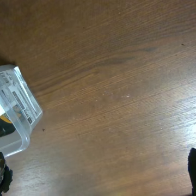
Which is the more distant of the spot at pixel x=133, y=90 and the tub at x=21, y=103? the spot at pixel x=133, y=90
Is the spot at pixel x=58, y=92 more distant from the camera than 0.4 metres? no
